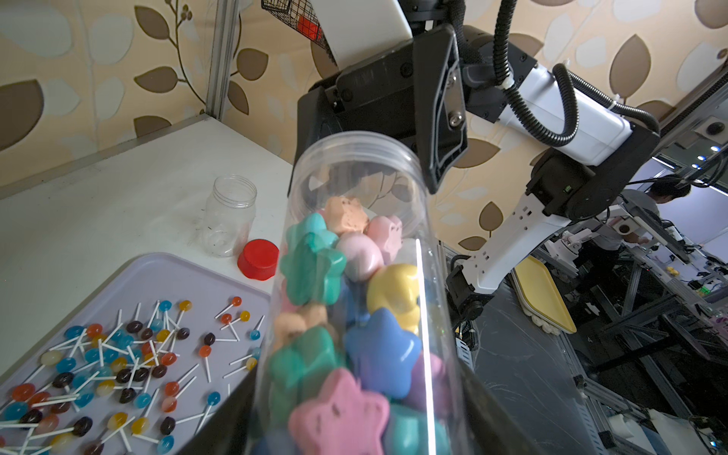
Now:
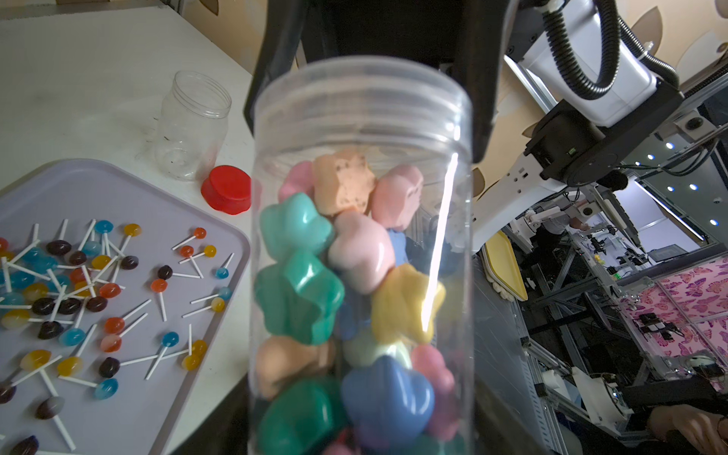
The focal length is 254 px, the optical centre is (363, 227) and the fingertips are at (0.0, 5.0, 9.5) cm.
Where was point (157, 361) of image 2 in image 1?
[203, 419]
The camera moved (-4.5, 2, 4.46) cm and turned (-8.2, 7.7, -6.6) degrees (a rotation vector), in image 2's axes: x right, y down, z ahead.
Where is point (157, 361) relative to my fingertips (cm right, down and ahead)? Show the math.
Match in image 1: (203, 419)
Lens distortion: small
Corrected for the turn = (203, 419) rotated by (8.2, -7.7, 6.6) degrees = (149, 362)
Shift in x = 149 - 157 = -8 px, too small to triangulate
Depth by eye ≈ 25.1 cm
Right of the camera ≈ -20.4 cm
Down from the camera ≈ 12.5 cm
From the fingertips = (right, down, depth) - fingertips = (-20.4, 12.5, 25.1) - (0.0, 5.0, 9.5) = (-20.4, 7.5, 15.6) cm
If I closed now, would that point be between the fingertips? no
